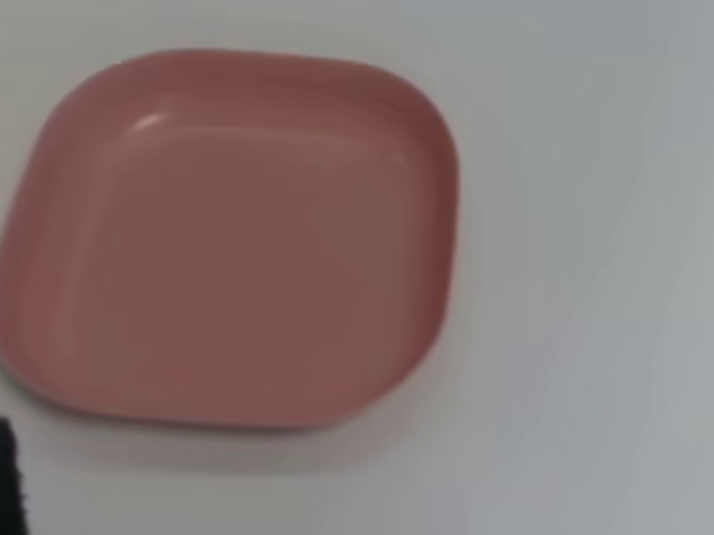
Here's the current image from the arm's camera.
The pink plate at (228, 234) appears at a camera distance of 0.429 m.
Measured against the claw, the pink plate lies left.
